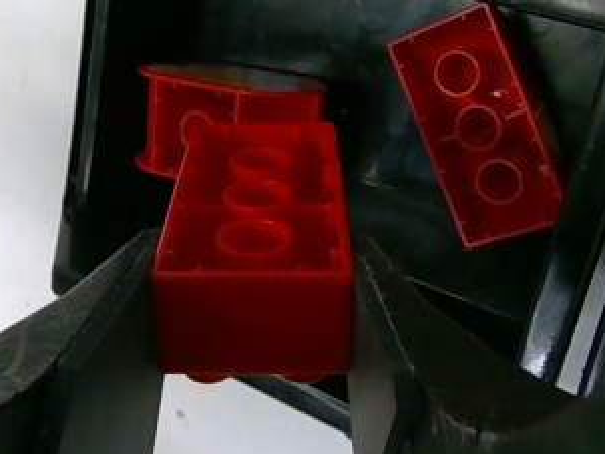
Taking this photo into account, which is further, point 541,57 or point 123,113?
point 123,113

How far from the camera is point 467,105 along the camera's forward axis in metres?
0.222

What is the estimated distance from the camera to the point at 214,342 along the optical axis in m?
0.129

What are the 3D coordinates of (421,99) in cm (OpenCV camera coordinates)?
(3.4, -3.7, 22.4)

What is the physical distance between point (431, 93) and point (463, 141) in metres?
0.017

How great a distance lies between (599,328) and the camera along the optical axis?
163 millimetres

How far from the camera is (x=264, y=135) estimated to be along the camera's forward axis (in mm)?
174

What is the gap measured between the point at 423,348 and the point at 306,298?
36 millimetres

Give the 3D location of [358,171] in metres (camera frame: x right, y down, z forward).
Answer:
(0.019, -0.019, 0.265)

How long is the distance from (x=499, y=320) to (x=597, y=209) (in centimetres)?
10.2

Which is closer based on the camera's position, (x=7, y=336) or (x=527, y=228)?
(x=7, y=336)

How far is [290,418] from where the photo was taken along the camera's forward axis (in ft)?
1.019

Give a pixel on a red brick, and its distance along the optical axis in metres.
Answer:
(254,248), 0.137 metres

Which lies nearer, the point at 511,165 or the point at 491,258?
the point at 511,165

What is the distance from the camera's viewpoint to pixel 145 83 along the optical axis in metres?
0.266

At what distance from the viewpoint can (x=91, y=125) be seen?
0.259m

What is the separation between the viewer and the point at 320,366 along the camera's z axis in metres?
0.131
